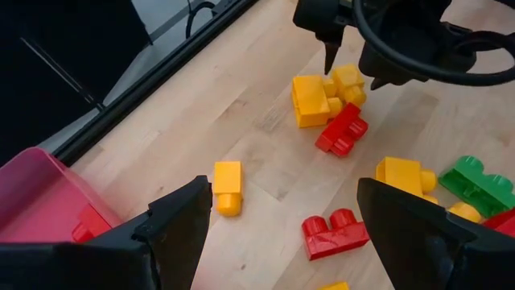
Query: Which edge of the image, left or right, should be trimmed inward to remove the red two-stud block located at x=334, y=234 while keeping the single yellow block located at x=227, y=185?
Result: right
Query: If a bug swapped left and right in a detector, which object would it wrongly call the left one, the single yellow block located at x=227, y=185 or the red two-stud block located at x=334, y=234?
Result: the red two-stud block
